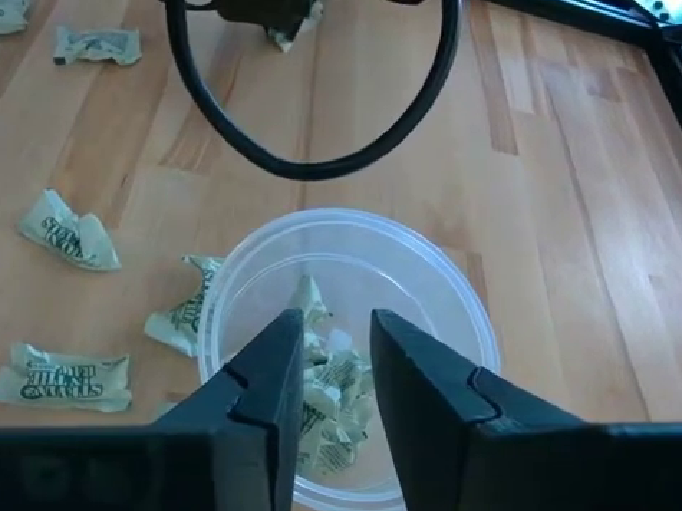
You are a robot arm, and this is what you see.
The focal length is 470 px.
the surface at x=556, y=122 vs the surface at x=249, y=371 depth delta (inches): 13
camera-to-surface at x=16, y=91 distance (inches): 10
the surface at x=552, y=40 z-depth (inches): 18
